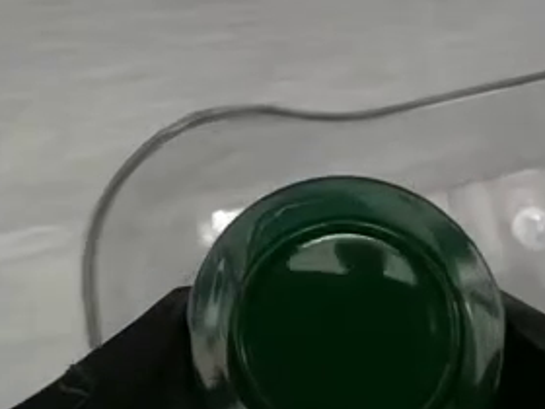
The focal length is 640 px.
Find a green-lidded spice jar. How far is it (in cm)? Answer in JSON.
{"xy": [347, 334], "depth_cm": 8.2}
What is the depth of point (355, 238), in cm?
8.5
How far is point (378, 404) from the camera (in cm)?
8.1
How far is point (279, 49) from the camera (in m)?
0.235
